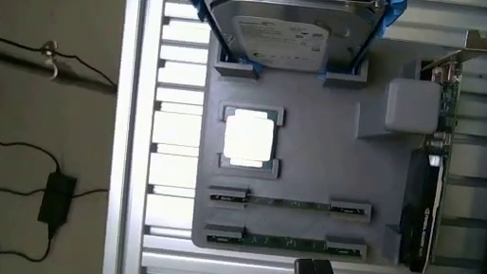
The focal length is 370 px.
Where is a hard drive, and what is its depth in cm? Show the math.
Location: (287, 17)
Edge pixels: (192, 3), (390, 25)
Apparent span = sqrt((390 - 192)^2 + (25 - 3)^2) = 199 px
True span ≈ 11.3 cm
Depth = focal length * true span / apparent span = 370 * 11.3 / 199 = 21.0 cm
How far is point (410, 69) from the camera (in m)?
0.316
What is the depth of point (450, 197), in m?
0.351
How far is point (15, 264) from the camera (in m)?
1.259
